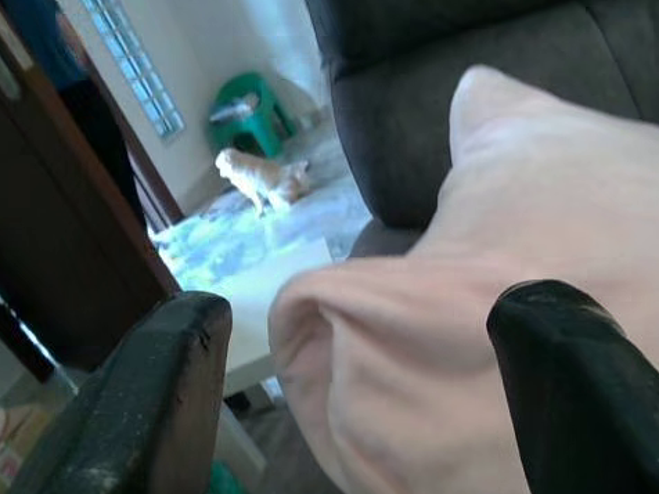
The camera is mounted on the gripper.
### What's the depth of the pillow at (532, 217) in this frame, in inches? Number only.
10.9

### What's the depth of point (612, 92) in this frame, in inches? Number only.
20.8

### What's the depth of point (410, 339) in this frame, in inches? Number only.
8.2

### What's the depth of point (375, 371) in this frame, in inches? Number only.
8.3

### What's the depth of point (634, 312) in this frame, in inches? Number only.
8.8

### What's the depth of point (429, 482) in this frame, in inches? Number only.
7.8

